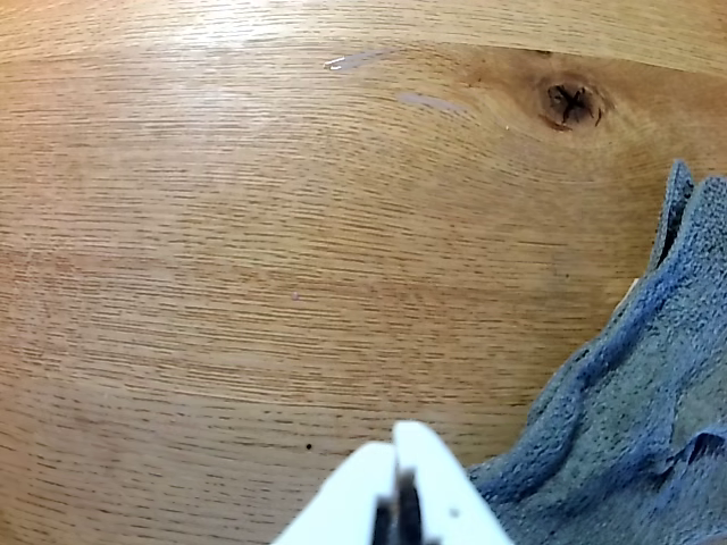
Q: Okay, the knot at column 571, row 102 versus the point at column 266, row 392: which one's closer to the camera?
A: the point at column 266, row 392
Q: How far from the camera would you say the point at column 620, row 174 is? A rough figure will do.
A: 16 cm
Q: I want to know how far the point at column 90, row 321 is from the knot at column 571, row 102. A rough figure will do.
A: 18 cm
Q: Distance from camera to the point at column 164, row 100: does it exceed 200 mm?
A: no
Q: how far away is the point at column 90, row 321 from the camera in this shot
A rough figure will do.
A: 14 cm
